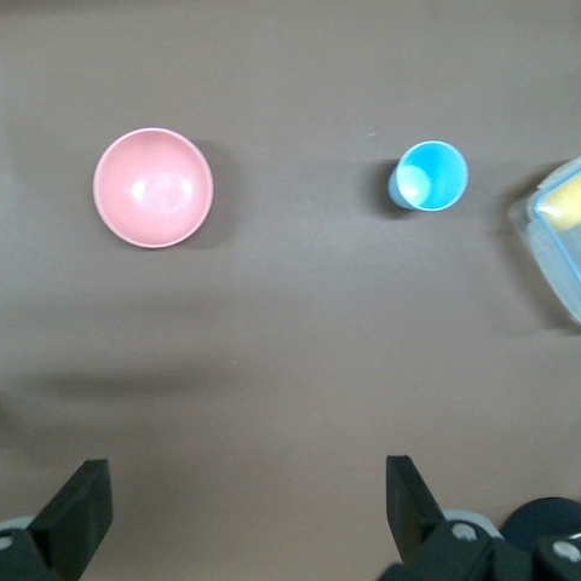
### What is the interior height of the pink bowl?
4.0 centimetres

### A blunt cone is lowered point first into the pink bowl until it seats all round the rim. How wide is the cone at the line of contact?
12.6 centimetres

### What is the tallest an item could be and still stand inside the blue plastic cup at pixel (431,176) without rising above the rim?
7.9 centimetres

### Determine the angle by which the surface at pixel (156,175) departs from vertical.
76 degrees

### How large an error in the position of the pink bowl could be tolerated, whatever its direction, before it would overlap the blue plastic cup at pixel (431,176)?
20.4 centimetres

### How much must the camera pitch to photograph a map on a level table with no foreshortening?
5 degrees

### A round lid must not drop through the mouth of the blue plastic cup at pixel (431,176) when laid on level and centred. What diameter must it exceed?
6.9 centimetres

